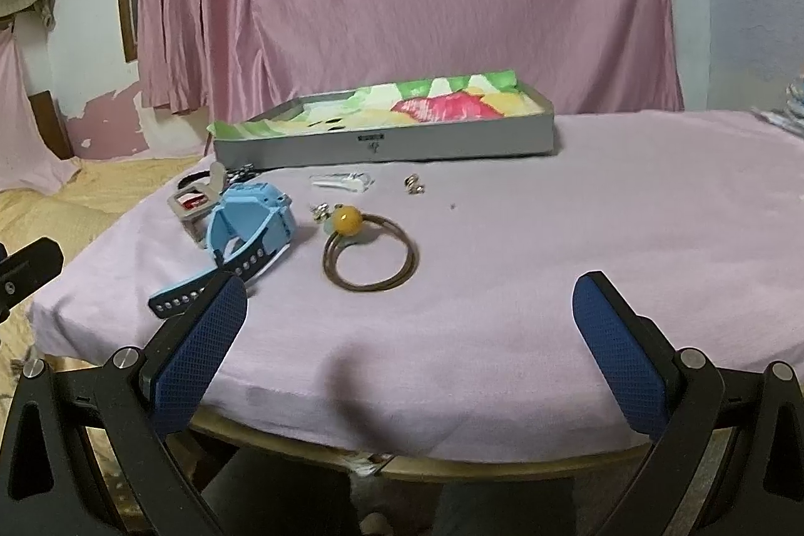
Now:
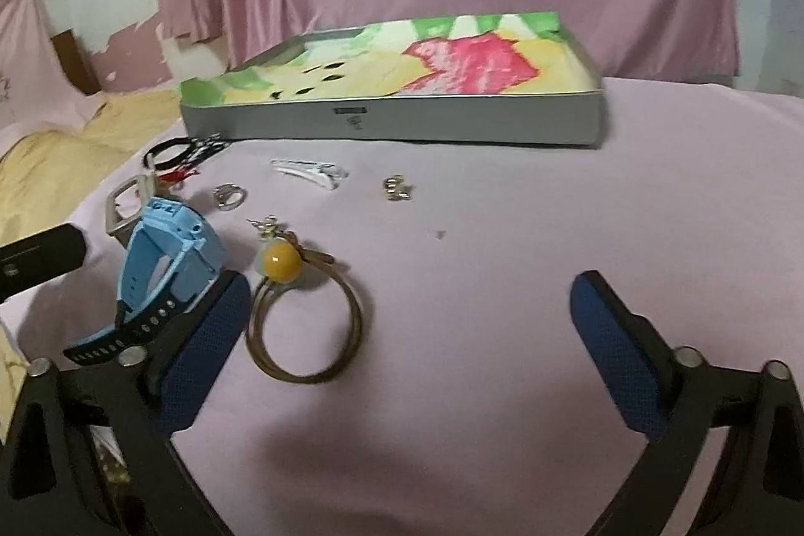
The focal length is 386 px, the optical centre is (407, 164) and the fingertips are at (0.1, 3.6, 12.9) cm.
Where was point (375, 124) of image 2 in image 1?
[389, 148]
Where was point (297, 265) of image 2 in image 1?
[360, 222]
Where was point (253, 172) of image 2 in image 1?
[293, 186]
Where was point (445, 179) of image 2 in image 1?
[447, 179]
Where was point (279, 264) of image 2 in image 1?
[348, 220]
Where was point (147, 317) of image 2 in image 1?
[241, 262]
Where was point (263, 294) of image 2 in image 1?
[332, 246]
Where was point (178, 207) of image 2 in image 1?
[264, 184]
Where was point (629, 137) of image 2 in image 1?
[579, 147]
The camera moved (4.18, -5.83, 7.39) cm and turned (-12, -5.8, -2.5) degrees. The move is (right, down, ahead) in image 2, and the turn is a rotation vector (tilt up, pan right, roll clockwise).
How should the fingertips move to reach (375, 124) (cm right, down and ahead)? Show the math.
In image 1: (389, 148)
Lens distortion: small
Corrected for the turn = (389, 148) rotated by (12, 5.8, 2.5) degrees = (431, 65)
Parallax in y = 65 − 124 = -59 px
Pixels from centre = 65 − 164 = -99 px
Depth = (focal length × move down − pixels from centre × move ahead) / parallax = (386 × (-5.83) − (-99) × 7.39) / (-59) = (-2250.38 − (-731.61)) / (-59) = -1518.77 / (-59) = 25.7 cm
Right of the camera = (x − centre x) × depth / focal length = (375 − 407) × 25.7 / 386 = -2.1 cm
Down from the camera = (y − centre y) × depth / focal length = (124 − 164) × 25.7 / 386 = -2.7 cm
From the fingertips = (right, down, depth) − fingertips = (-2.1, -2.7, 25.7) − (0.1, 3.6, 12.9) = (-2.2, -6.3, 12.8) cm
Would the fingertips close on that exact spot? no
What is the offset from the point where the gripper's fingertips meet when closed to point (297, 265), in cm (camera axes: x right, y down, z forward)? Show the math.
In image 1: (360, 222)
Lens distortion: small
Corrected for the turn = (360, 222) rotated by (12, 5.8, 2.5) degrees = (399, 139)
Parallax in y = 139 − 265 = -126 px
Pixels from centre = 139 − 164 = -25 px
Depth = (focal length × move down − pixels from centre × move ahead) / parallax = (386 × (-5.83) − (-25) × 7.39) / (-126) = (-2250.38 − (-184.75)) / (-126) = -2065.63 / (-126) = 16.4 cm
Right of the camera ≈ -4.9 cm
Down from the camera ≈ 4.5 cm
From the fingertips = (right, down, depth) − fingertips = (-4.9, 4.5, 16.4) − (0.1, 3.6, 12.9) = (-5.0, 0.9, 3.5) cm
Would the fingertips close on that exact spot? no
